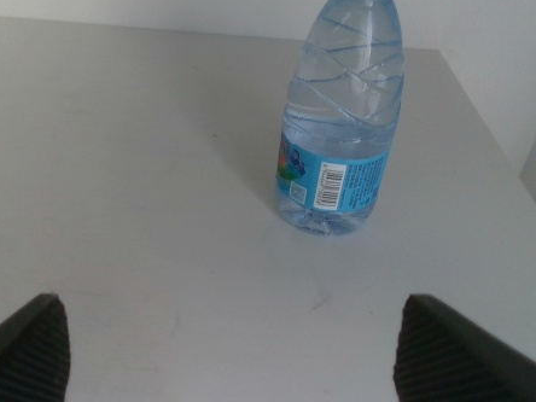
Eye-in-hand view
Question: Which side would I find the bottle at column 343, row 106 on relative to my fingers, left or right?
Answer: Right.

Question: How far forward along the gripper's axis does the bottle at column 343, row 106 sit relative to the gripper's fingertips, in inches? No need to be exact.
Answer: Around 7 in.

